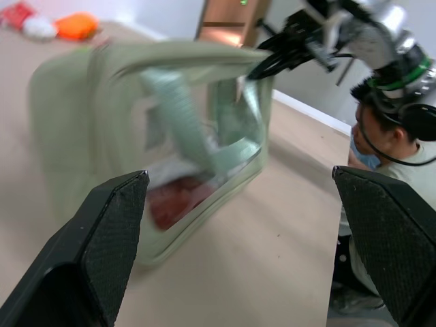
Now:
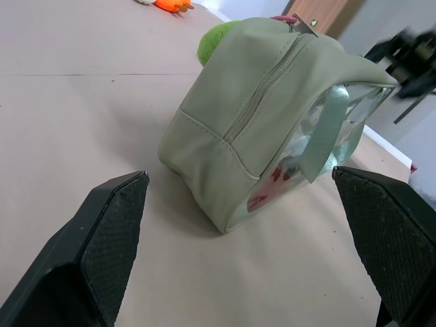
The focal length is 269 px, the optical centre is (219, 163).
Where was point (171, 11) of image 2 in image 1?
[79, 38]
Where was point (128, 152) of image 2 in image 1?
[39, 229]
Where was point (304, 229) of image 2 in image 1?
[246, 245]
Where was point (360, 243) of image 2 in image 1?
on the gripper
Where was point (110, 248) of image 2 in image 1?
on the gripper
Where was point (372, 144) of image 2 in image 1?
[310, 123]
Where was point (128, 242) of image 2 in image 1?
on the gripper
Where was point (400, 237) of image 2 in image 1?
on the gripper
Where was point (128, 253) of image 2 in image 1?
on the gripper
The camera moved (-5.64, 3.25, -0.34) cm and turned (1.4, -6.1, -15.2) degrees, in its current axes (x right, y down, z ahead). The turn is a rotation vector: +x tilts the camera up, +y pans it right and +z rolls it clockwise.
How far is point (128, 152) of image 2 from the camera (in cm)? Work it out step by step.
Match in image 1: (39, 229)
Lens distortion: too large to triangulate
Estimated depth ≈ 23.9 cm
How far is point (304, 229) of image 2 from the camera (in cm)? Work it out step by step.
Match in image 1: (246, 245)
Lens distortion: small
Corrected for the turn = (246, 245) rotated by (-1.4, 6.1, 15.2) degrees = (251, 261)
Disparity in x = 251 − 304 = -53 px
Pixels from centre = 251 − 219 = 32 px
Depth = (focal length × move right − pixels from centre × move ahead) ÷ disparity = (269 × (-5.64) − 32 × (-0.34)) ÷ (-53) = (-1517.16 − (-10.88)) ÷ (-53) = -1506.28 ÷ (-53) = 28.4 cm
